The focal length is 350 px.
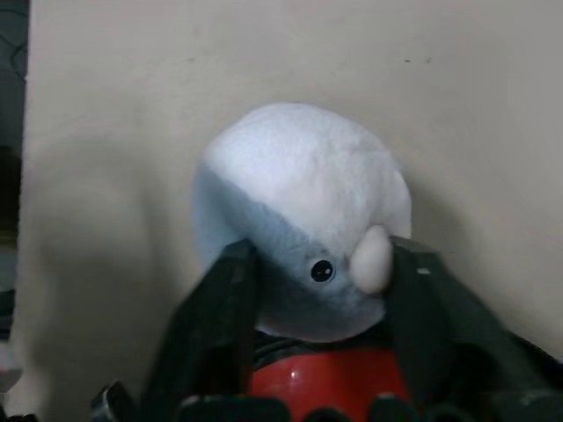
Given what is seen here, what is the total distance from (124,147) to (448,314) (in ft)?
0.571

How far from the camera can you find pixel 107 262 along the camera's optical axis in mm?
161

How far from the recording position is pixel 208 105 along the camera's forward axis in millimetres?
183

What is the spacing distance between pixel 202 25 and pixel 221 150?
0.150 m

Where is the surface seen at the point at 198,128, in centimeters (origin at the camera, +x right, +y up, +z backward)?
(-4.0, 4.2, -17.9)

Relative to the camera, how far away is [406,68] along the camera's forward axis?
0.165m

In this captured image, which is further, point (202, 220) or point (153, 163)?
point (153, 163)

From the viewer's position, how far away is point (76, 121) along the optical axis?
19.9 centimetres

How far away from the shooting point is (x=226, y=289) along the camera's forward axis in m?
0.070

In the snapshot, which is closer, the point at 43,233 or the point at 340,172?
the point at 340,172

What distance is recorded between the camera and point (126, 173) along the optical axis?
17.7cm

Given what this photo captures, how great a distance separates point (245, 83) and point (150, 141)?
0.194ft

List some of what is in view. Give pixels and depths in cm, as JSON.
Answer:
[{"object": "small soft toy", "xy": [303, 211], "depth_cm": 8.3}]

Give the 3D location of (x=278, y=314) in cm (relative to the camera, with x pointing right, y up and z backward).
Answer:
(0.0, -2.7, -9.2)

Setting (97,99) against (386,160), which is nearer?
(386,160)

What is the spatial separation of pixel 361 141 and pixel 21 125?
21.0cm

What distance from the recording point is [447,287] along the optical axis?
69 mm

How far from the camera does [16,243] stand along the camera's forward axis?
17.4 cm
